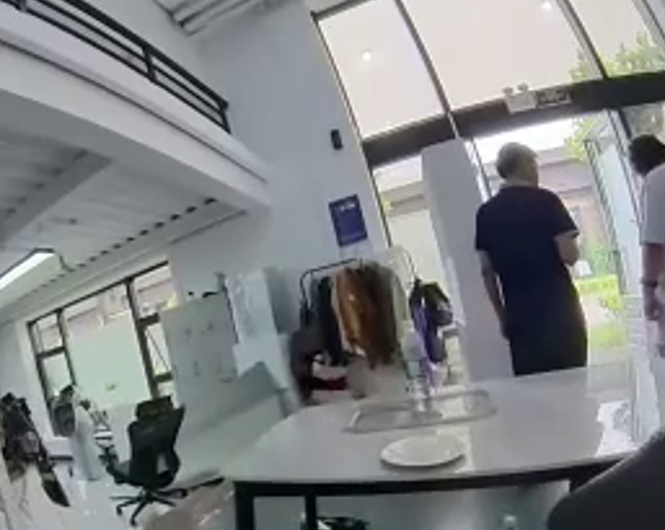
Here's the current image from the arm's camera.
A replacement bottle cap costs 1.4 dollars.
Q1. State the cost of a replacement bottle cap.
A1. 1.4 dollars

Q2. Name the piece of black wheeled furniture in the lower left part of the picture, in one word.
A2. Chair

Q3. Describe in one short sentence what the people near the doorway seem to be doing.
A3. They seem to be standing by the open glass door, facing away from the camera.

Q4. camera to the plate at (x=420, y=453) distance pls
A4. The depth is 0.690 m.

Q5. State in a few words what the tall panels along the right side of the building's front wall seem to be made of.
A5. Clear glass

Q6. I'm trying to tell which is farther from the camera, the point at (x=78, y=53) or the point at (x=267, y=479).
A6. It's the point at (x=78, y=53).

